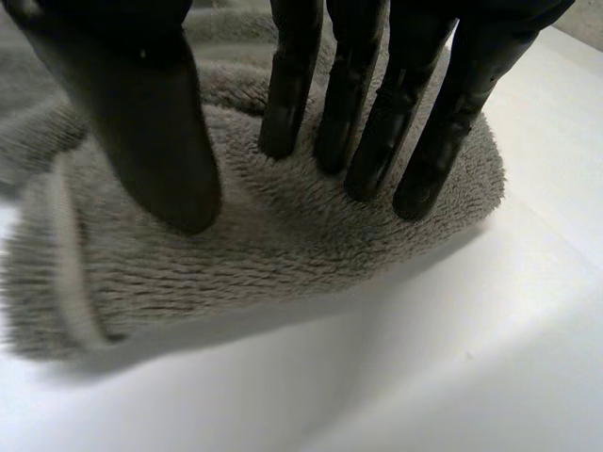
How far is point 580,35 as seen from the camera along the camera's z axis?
0.637 metres

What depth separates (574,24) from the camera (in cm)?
64.2
